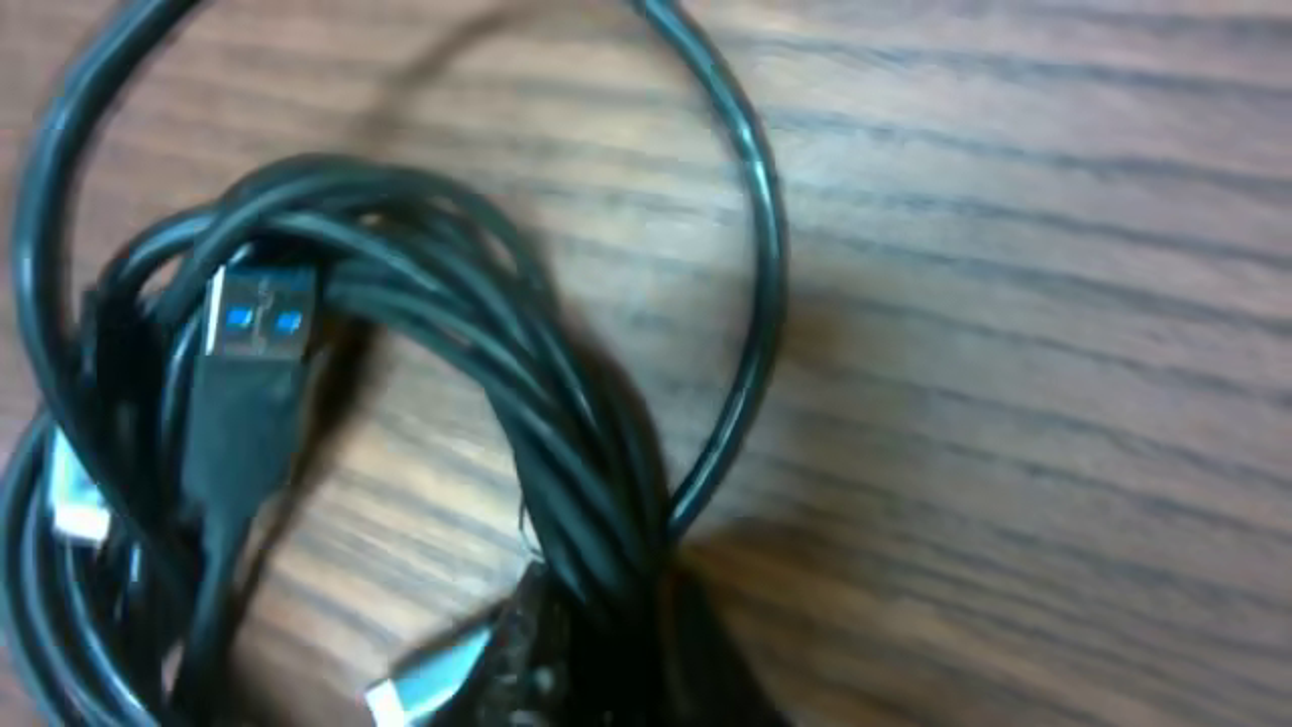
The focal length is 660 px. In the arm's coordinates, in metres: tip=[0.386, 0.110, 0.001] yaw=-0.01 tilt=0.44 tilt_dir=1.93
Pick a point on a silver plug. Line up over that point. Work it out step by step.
Silver plug: at (431, 693)
Where the gripper would land: (639, 600)
Gap right in the picture ~ -0.037 m
Gap up in the picture ~ -0.021 m
Picture right, in the arm's axes = (cos(yaw), sin(yaw)) = (cos(-0.01), sin(-0.01)) = (1.000, -0.010)
Picture up, in the arm's axes = (-sin(yaw), cos(yaw)) = (0.010, 1.000)
Move = gap right * picture right + gap up * picture up = -0.037 * (1.000, -0.010) + (-0.021) * (0.010, 1.000) = (-0.037, -0.021) m
Target = tip + move = (0.386, 0.110) + (-0.037, -0.021) = (0.349, 0.089) m
Length of the move = sqrt((-0.037)**2 + (-0.021)**2) = 0.043 m
Already lined up (within 0.02 m)? 0.043 >= 0.02, so no
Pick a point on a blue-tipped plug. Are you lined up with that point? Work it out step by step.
Blue-tipped plug: at (255, 332)
Where the gripper would land: (639, 600)
Gap right in the picture ~ -0.057 m
Gap up in the picture ~ 0.039 m
Picture right, in the arm's axes = (cos(yaw), sin(yaw)) = (cos(-0.01), sin(-0.01)) = (1.000, -0.010)
Picture up, in the arm's axes = (-sin(yaw), cos(yaw)) = (0.010, 1.000)
Move = gap right * picture right + gap up * picture up = -0.057 * (1.000, -0.010) + 0.039 * (0.010, 1.000) = (-0.057, 0.040) m
Target = tip + move = (0.386, 0.110) + (-0.057, 0.040) = (0.329, 0.150) m
Length of the move = sqrt((-0.057)**2 + 0.040**2) = 0.070 m
Lined up (within 0.02 m)? 0.070 >= 0.02, so no
